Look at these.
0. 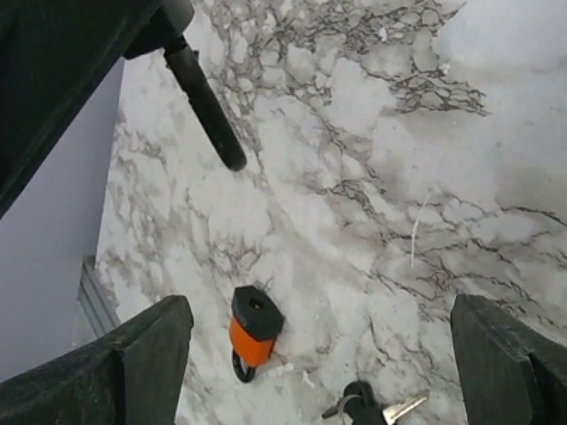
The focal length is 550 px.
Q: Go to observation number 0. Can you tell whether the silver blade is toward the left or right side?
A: right
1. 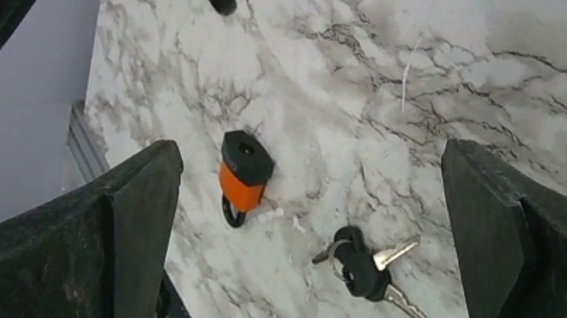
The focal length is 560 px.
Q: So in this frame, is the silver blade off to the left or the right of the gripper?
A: right
